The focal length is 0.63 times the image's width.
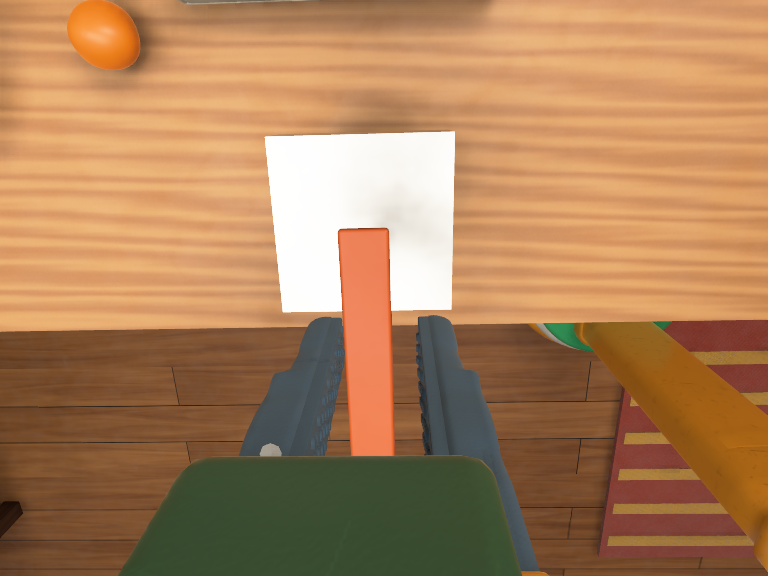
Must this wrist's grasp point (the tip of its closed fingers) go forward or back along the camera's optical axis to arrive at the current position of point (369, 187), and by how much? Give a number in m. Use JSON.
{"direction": "forward", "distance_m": 0.072}

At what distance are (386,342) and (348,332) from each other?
0.83 inches

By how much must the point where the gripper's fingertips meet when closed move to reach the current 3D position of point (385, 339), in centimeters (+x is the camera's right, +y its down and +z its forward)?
(0.2, 1.0, 9.7)

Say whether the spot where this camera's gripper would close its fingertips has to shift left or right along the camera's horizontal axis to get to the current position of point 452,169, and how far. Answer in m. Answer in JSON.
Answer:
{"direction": "right", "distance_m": 0.034}

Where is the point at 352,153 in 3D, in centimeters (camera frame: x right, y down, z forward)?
(-1.5, -6.4, 23.5)

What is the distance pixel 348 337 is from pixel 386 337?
0.81 inches

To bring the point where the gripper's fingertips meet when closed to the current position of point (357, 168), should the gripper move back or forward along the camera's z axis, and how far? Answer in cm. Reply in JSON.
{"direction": "forward", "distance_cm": 7.0}

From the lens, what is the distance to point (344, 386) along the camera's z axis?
143.4 cm

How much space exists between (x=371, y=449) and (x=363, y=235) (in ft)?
0.424

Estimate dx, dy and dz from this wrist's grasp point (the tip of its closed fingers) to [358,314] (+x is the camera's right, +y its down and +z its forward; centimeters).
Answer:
(-1.2, -0.3, 9.2)

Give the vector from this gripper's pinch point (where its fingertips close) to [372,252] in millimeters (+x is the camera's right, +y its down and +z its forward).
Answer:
(-5, -35, 80)

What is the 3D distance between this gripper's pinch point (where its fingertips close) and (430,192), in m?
0.100

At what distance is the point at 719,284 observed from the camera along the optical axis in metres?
0.409

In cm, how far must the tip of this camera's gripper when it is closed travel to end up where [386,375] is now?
10.9

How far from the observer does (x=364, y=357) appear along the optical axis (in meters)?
0.269

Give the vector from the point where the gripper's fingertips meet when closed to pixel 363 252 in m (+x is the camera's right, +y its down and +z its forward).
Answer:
(-0.009, -0.035, 0.081)

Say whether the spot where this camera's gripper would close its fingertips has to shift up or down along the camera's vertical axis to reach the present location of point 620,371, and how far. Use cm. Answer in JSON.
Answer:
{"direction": "down", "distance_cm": 13.8}

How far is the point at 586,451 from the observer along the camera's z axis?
1.490 m

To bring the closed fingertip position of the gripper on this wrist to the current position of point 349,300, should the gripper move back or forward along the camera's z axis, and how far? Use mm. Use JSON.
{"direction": "forward", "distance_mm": 90}

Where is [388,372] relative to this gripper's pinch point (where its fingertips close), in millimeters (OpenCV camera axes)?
(4, 29, 104)
